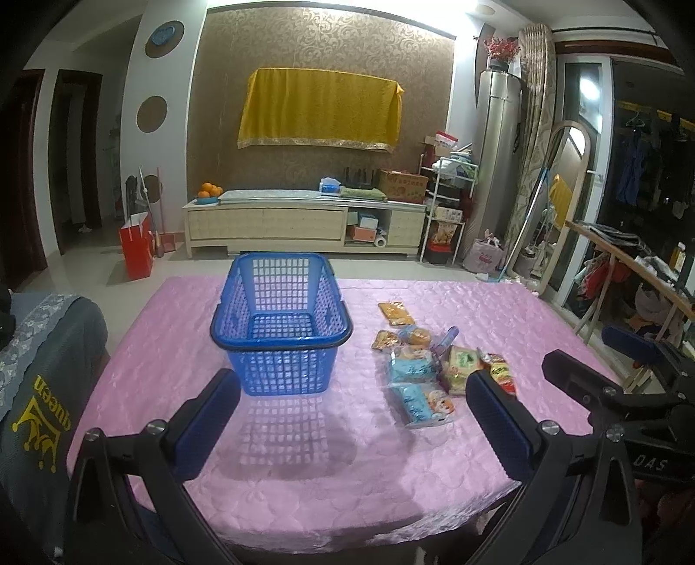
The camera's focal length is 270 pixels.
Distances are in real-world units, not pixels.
| direct distance the point at <388, 358>–the point at <373, 106> | 183 cm. |
| direct distance the point at <449, 145>–the point at <263, 151> | 139 cm. |
| direct distance the point at <418, 87>–the point at <223, 212> | 173 cm. |
| nearer item, the point at <328, 358> vs the point at <449, 145> | The point at <328, 358>. |
